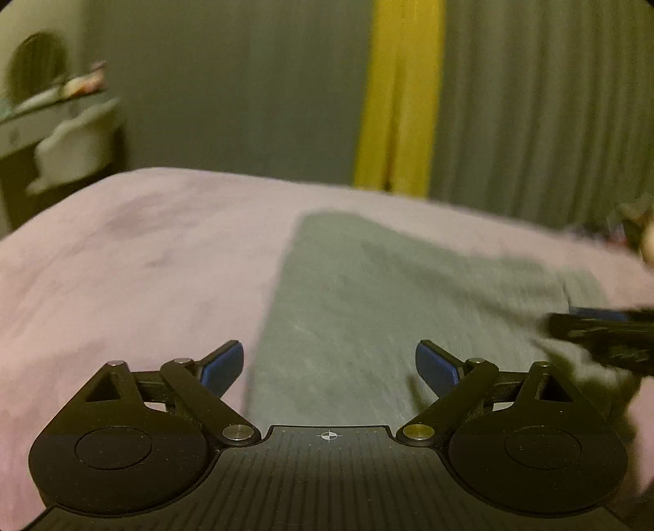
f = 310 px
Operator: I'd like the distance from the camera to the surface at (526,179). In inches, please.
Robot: Close to 44.8 in.
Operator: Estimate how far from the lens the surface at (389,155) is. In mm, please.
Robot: It's about 1120 mm away.
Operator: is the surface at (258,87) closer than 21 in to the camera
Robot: no
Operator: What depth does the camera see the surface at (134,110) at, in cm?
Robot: 120.6 cm.
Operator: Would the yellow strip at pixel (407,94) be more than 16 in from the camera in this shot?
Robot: yes
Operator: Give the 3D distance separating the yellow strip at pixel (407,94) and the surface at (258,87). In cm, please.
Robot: Close to 57.6 cm.
